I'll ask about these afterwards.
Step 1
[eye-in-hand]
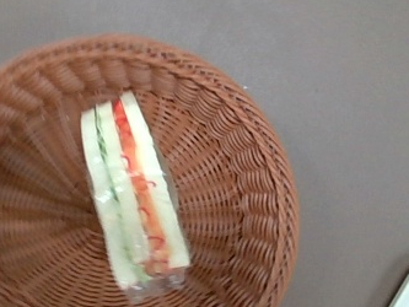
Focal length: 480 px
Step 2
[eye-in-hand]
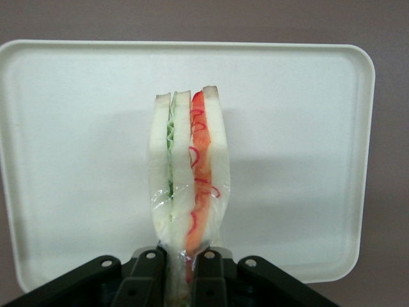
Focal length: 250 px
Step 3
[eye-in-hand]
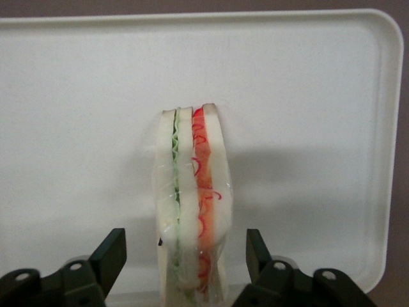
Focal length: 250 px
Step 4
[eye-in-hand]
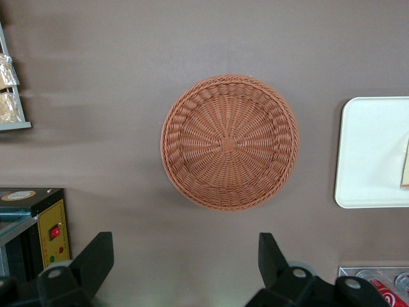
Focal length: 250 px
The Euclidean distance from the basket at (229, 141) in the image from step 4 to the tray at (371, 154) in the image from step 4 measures 343 mm.
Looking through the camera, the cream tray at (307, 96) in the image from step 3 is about 217 mm away.
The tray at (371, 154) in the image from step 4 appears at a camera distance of 585 mm.
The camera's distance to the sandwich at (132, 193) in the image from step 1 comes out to 313 mm.
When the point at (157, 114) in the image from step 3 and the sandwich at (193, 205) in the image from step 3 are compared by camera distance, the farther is the point at (157, 114) in the image from step 3.
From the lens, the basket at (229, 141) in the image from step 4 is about 564 mm away.
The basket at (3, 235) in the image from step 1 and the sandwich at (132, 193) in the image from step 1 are 154 mm apart.
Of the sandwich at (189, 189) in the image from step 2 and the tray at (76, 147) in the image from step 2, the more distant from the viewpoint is the tray.
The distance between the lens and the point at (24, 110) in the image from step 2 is 242 mm.
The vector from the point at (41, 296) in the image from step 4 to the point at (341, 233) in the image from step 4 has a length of 686 mm.
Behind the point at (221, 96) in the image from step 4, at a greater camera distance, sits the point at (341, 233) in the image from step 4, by 84 mm.
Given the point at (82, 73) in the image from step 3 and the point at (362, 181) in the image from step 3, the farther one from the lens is the point at (362, 181) in the image from step 3.
